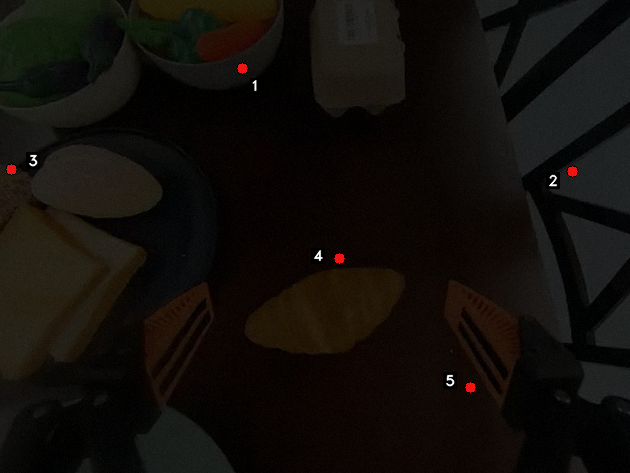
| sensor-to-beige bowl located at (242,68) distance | 30.3 centimeters. |
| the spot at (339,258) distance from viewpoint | 28.9 centimeters. |
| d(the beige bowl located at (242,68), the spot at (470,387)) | 36.8 centimeters. |
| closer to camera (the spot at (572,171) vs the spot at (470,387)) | The spot at (470,387). |
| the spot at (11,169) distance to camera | 28.4 centimeters. |
